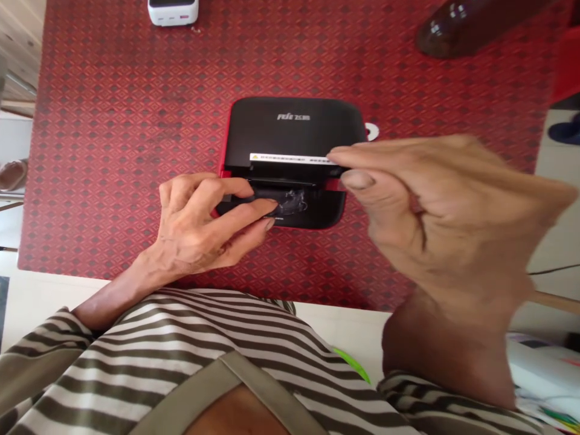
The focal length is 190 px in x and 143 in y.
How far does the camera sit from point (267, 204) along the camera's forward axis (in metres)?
0.179

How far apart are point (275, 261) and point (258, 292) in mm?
67

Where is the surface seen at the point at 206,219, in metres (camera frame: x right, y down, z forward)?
(-0.059, 0.002, 0.146)

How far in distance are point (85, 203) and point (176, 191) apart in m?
0.223

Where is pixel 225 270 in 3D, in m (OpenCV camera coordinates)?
(-0.087, 0.108, 0.290)

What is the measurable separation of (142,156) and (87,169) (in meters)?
0.094

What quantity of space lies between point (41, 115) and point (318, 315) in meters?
1.496

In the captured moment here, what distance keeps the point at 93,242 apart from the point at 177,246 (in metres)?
0.208

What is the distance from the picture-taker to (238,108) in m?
0.189

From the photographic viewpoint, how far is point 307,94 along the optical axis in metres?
0.331

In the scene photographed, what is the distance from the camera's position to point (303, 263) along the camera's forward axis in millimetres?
338

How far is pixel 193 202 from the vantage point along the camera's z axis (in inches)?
5.26

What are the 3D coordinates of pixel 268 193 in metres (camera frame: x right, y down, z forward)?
(-0.018, -0.031, 0.207)

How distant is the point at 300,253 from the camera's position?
335mm

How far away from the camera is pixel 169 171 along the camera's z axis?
0.251 metres

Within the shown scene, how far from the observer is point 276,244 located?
320mm

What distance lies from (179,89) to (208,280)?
0.387m

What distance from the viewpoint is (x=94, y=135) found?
0.201 m
